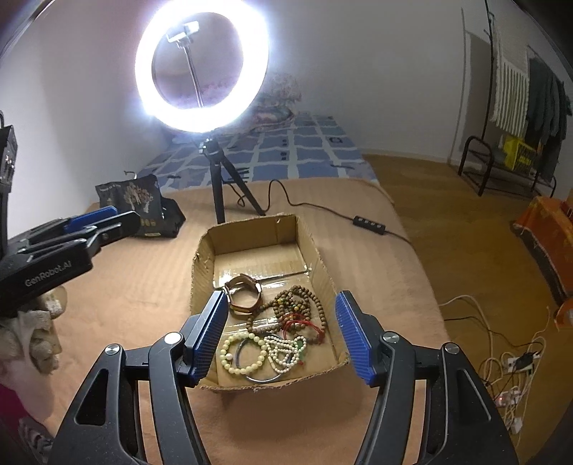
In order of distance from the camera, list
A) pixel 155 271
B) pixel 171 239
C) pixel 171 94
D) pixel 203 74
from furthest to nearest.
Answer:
pixel 171 239 > pixel 155 271 > pixel 171 94 > pixel 203 74

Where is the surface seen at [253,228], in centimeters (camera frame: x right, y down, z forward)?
(-4.9, -1.7, 37.7)

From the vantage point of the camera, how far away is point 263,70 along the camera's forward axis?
0.24m

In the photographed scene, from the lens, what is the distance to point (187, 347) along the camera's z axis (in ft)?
0.23

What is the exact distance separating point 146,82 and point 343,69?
4.600 feet

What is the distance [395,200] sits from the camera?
1092 mm

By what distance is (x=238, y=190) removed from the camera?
1.880 feet

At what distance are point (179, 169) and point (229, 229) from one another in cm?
55.8

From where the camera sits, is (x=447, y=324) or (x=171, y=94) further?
(x=447, y=324)

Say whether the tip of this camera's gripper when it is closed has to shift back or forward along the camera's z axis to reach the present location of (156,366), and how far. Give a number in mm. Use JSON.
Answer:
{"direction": "back", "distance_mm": 72}

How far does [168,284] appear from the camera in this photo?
35.2 cm

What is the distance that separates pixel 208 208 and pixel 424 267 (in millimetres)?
802

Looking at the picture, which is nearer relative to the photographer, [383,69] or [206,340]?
[206,340]

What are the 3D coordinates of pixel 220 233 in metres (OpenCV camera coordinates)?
(-0.106, -0.008, 0.368)

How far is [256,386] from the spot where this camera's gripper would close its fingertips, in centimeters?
11.6

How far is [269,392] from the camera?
21.8 cm

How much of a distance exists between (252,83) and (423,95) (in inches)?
66.04

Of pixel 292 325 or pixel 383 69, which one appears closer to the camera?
pixel 292 325

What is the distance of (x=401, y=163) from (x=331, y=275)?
4.968 feet

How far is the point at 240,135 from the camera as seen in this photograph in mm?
1040

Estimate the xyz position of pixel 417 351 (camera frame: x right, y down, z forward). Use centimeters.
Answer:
(5.4, 4.5, 6.7)

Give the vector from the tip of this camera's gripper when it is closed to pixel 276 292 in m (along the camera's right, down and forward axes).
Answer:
(-0.010, 0.045, 0.197)

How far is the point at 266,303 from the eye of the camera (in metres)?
0.31

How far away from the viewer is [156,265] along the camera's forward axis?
386 mm

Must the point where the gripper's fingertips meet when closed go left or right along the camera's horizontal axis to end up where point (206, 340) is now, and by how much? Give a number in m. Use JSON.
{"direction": "left", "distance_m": 0.033}

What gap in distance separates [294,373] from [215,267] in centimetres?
22.1

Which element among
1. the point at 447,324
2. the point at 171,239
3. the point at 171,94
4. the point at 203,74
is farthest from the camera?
the point at 447,324
